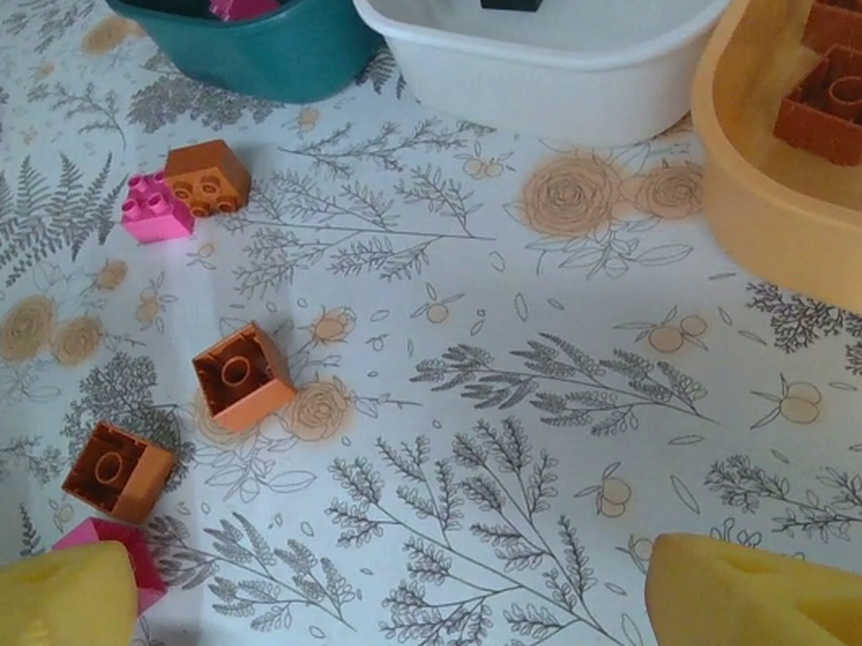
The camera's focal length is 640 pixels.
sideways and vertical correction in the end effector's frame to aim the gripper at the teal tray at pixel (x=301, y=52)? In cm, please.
left: 3.9 centimetres; up: 6.4 centimetres
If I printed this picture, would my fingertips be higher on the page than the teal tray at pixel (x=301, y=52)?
no
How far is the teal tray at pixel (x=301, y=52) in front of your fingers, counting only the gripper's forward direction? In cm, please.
approximately 26.9 centimetres
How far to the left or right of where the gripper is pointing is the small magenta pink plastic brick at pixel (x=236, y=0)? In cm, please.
left: 8.3 centimetres
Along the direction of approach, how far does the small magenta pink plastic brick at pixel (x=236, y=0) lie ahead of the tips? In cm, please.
approximately 34.1 centimetres
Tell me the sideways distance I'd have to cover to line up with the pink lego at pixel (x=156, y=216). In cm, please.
left: 11.4 centimetres
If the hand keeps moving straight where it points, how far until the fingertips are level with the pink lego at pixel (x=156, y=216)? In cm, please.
approximately 24.7 centimetres
